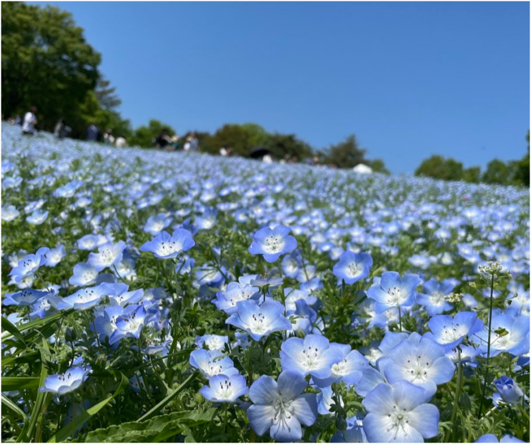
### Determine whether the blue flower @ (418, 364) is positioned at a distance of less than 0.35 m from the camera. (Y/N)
Y.

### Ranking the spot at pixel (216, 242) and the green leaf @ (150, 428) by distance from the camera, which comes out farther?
The spot at pixel (216, 242).

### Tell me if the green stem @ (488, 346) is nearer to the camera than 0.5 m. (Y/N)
Y.

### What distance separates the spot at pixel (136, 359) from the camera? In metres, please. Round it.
Approx. 0.27 m.

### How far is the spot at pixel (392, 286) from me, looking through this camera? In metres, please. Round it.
Approx. 0.28 m.

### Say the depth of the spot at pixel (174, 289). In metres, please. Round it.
Approx. 0.30 m.

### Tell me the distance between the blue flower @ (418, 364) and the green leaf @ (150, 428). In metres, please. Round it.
Approx. 0.11 m.

